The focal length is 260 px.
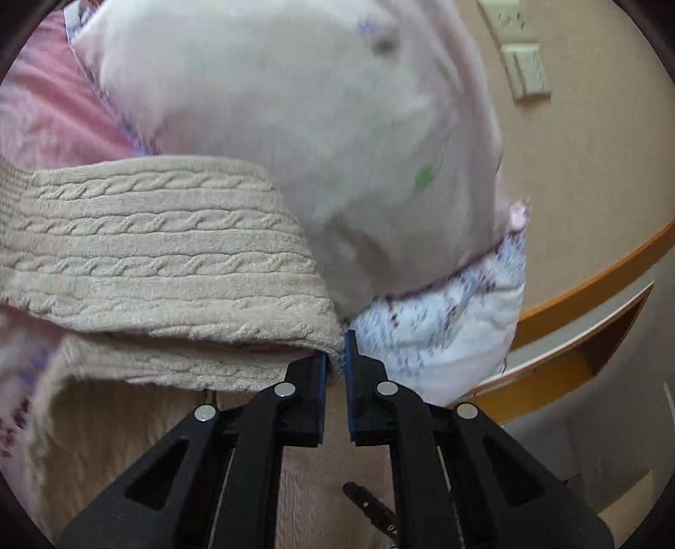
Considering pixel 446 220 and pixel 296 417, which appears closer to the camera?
pixel 296 417

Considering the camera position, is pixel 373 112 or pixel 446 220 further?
pixel 446 220

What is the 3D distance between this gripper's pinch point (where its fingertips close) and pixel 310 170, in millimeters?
123

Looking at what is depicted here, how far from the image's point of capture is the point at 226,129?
5.83 inches

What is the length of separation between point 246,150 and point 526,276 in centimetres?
58.0

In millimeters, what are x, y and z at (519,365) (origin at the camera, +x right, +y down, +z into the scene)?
(658, 322, 721)

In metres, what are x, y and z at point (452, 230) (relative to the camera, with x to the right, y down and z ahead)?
(0.129, -0.050, 0.265)

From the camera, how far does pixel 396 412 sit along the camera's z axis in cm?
6.5

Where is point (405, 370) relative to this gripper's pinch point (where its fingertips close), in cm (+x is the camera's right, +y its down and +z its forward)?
(11.4, 12.0, 26.3)

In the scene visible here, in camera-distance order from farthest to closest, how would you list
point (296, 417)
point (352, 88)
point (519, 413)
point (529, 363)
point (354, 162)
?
point (519, 413) > point (529, 363) > point (354, 162) > point (352, 88) > point (296, 417)

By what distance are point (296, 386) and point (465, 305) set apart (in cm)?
37.1

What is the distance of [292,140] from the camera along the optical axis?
16.2 cm

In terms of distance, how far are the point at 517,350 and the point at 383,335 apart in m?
0.63

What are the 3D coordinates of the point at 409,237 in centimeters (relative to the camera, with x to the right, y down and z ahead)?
(7.2, -3.8, 24.6)

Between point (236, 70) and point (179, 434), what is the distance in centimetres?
19.5

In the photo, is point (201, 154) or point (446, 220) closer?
point (201, 154)

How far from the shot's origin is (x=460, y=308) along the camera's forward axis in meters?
0.36

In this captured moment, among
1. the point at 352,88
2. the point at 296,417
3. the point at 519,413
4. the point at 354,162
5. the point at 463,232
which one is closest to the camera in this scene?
the point at 296,417

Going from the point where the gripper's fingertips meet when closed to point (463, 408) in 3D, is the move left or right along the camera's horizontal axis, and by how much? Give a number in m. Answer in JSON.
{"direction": "right", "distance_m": 0.038}

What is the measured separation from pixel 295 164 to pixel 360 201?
60 mm

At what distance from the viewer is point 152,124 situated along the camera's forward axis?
13.4 centimetres

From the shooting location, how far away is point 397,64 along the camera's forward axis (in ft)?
0.47

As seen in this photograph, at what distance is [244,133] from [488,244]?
33.3 centimetres

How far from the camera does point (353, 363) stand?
9.0 cm

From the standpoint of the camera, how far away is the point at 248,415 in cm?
6.3

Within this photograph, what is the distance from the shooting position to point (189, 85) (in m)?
0.12

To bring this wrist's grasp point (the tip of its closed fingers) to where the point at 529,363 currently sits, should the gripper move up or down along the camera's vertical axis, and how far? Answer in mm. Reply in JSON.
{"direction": "down", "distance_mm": 293}
